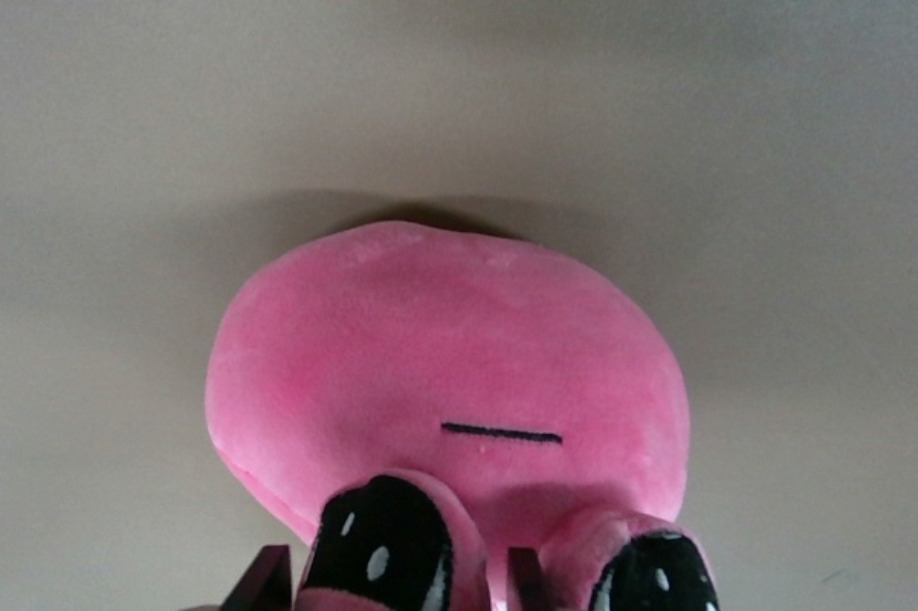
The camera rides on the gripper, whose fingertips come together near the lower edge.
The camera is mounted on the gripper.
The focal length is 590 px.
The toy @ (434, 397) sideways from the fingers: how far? Right by 1.0 cm.
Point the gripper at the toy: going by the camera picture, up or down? Up.
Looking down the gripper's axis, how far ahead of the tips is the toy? About 0.8 cm.
